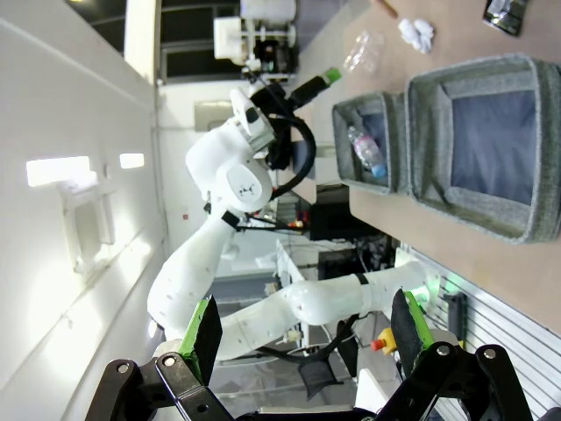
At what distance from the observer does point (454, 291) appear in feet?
2.348

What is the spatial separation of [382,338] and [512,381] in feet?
3.298

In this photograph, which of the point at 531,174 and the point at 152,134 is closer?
the point at 531,174

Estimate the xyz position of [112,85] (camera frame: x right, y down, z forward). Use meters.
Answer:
(-1.847, -1.469, 3.069)

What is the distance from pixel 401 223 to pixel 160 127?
16.705 ft

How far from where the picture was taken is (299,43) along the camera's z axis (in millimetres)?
4150

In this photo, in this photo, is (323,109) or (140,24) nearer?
(323,109)

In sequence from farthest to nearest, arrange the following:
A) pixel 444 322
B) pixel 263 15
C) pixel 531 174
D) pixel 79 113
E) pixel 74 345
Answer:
pixel 263 15 → pixel 79 113 → pixel 74 345 → pixel 444 322 → pixel 531 174

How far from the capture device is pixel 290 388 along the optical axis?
10.674 feet

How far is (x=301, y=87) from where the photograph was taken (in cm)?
56.2

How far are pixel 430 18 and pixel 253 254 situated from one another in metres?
2.556

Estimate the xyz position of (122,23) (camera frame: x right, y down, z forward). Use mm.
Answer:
(-2435, -3029, 3978)

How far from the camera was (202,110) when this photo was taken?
5111mm

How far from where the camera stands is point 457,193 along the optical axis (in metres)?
0.498

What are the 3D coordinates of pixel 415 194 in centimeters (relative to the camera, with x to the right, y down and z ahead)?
(24.0, -4.0, 53.2)

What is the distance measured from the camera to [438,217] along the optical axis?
0.573 m

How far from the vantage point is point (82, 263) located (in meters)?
2.335

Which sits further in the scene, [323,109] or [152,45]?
[152,45]

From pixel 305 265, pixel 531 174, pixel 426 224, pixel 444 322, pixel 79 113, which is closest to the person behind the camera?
pixel 531 174

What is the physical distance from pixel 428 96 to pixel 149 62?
15.890 ft

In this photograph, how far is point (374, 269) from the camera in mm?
2792

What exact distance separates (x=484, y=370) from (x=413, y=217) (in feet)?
2.067

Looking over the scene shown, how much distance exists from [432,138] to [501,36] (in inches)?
9.05
